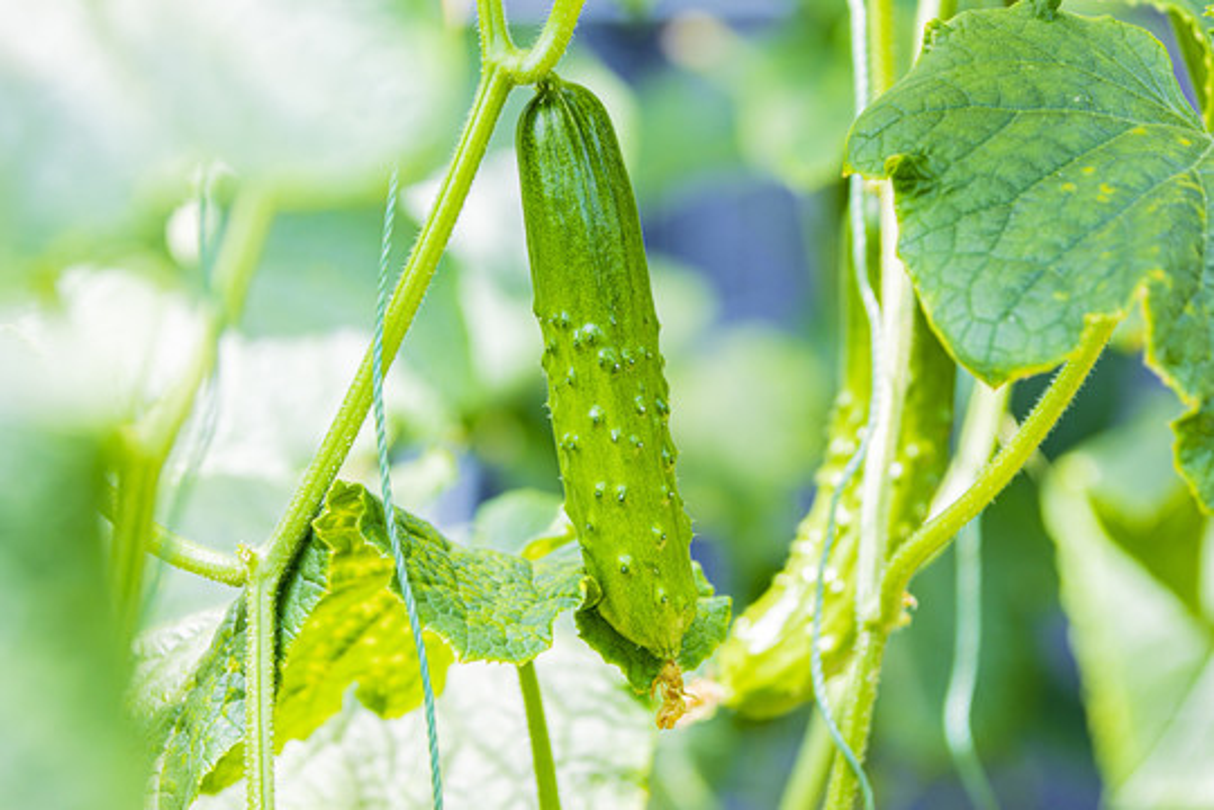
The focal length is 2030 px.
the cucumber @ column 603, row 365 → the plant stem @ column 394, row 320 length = 5.6 centimeters
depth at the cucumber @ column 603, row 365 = 53.8 centimeters
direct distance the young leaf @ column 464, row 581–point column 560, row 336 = 7.2 centimeters
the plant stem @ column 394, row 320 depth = 53.3 centimeters
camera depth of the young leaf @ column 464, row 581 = 55.1 centimeters
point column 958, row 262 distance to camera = 50.9 centimeters
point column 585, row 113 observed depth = 54.7 centimeters
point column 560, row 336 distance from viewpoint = 54.2 centimeters
